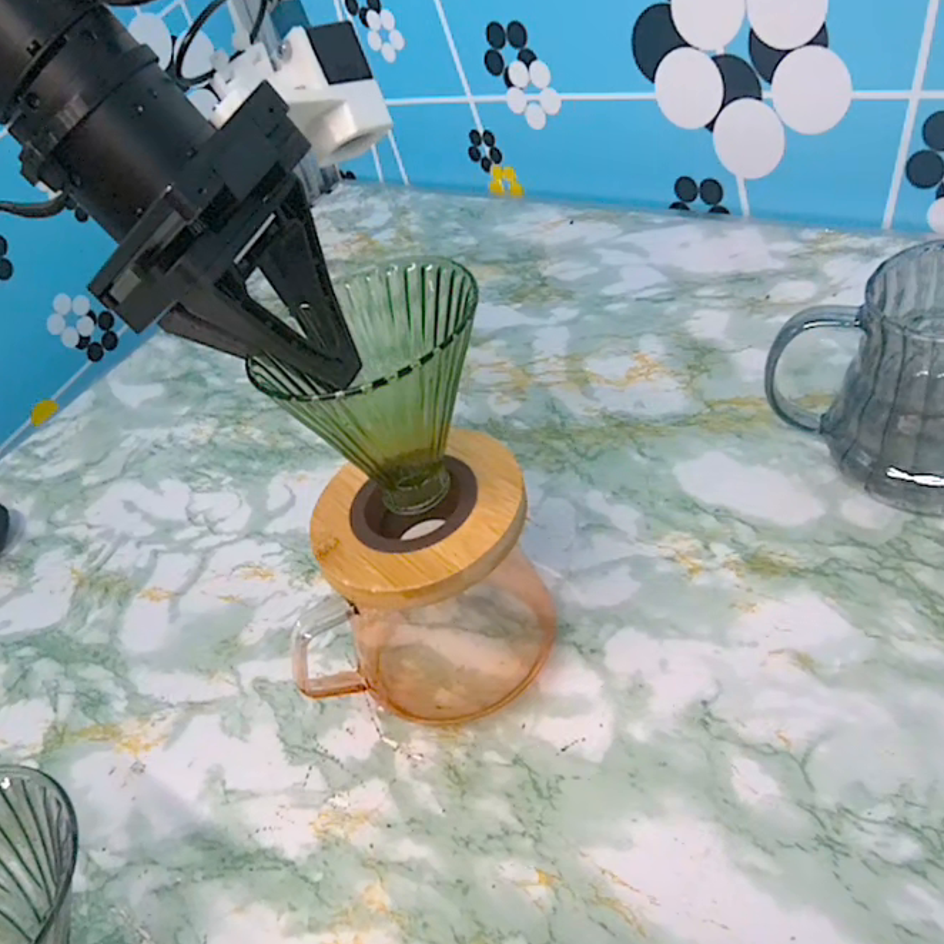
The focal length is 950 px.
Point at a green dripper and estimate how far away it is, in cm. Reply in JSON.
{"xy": [404, 304], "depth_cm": 40.0}
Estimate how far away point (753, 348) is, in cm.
60.0
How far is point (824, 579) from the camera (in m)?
0.464
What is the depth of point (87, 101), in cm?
33.0
